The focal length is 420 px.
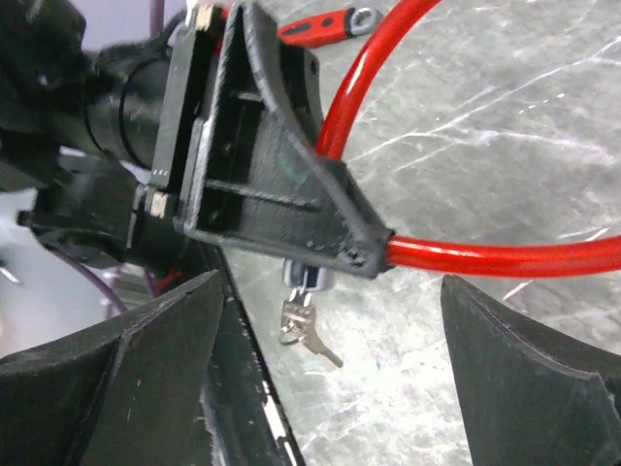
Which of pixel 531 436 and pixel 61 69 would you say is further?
pixel 61 69

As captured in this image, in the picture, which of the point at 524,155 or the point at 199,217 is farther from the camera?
the point at 524,155

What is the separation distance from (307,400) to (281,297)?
0.300 ft

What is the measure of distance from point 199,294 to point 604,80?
0.323 metres

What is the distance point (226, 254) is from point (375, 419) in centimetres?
22.0

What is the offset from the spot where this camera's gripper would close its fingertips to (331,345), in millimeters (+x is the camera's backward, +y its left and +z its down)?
(-194, -11, 73)

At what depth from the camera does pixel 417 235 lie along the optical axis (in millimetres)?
332

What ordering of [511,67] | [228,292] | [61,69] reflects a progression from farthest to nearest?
1. [228,292]
2. [511,67]
3. [61,69]

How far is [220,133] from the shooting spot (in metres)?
0.178

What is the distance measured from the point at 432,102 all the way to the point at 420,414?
0.255 meters

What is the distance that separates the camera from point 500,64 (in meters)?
0.338

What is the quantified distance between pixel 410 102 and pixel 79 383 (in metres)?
0.359

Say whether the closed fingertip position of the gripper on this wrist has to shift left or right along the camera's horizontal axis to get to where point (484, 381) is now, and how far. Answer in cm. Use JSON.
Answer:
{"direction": "right", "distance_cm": 3.4}

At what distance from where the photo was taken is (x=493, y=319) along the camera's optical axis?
0.315 ft

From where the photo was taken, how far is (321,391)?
33.5 centimetres

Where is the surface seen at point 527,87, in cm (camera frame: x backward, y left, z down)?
(-31.9, -17.2, -11.5)

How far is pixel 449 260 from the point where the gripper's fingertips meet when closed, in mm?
53

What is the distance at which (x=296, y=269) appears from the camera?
0.628ft

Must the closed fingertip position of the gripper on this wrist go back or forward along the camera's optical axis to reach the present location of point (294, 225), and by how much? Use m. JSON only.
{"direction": "forward", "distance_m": 0.031}

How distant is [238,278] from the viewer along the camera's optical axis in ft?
1.378

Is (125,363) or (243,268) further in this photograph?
(243,268)

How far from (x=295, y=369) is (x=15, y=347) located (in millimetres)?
448

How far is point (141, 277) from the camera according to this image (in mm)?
496

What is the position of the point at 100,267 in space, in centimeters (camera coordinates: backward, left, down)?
(-40.1, 19.1, 3.2)

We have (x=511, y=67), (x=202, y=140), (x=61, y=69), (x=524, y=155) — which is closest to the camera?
(x=202, y=140)

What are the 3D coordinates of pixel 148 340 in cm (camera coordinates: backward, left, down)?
(-9.7, 3.6, 2.4)

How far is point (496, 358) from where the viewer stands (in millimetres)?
89
